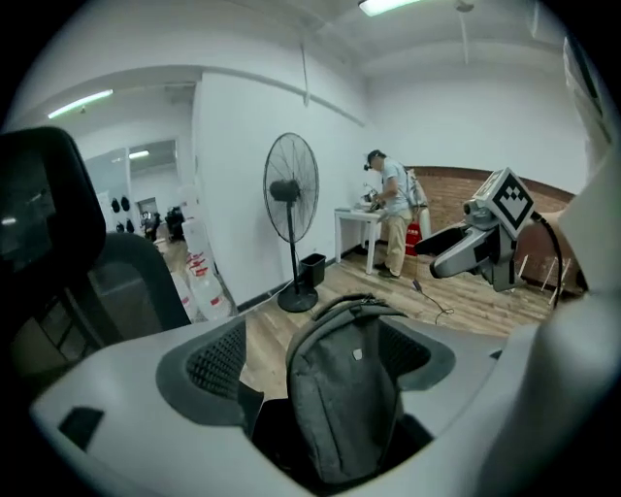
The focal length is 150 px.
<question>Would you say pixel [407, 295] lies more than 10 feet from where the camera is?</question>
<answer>no</answer>
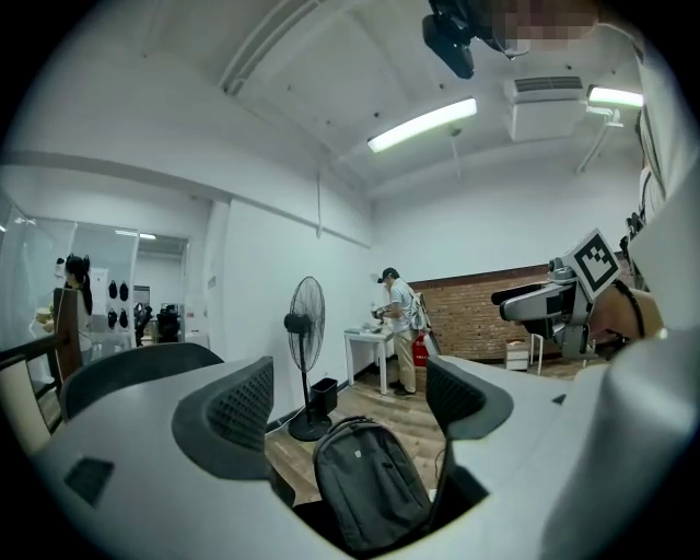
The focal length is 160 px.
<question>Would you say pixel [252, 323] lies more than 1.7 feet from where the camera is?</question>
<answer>yes</answer>
